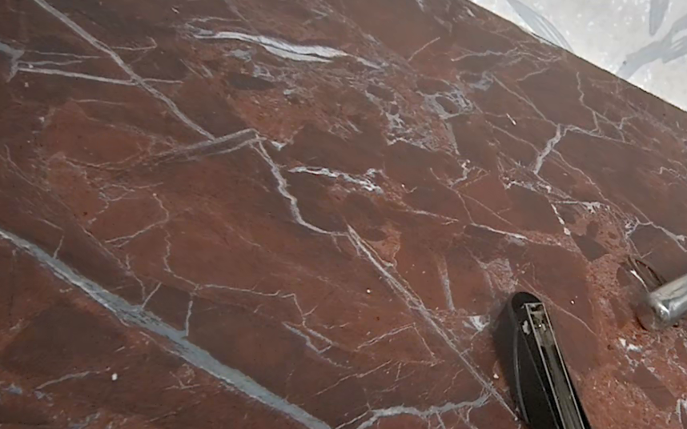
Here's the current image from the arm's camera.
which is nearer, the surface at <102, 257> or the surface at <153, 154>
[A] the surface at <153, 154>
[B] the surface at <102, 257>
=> B
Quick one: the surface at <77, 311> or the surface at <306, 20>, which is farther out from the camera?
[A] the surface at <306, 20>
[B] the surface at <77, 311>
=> A
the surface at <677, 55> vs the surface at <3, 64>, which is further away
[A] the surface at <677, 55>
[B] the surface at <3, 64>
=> A
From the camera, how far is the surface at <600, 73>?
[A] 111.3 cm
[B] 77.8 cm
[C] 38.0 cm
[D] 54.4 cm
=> D
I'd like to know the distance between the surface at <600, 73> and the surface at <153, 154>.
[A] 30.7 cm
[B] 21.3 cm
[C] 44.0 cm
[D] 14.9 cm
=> C
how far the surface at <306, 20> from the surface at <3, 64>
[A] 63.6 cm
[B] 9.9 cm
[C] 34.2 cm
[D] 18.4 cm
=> D
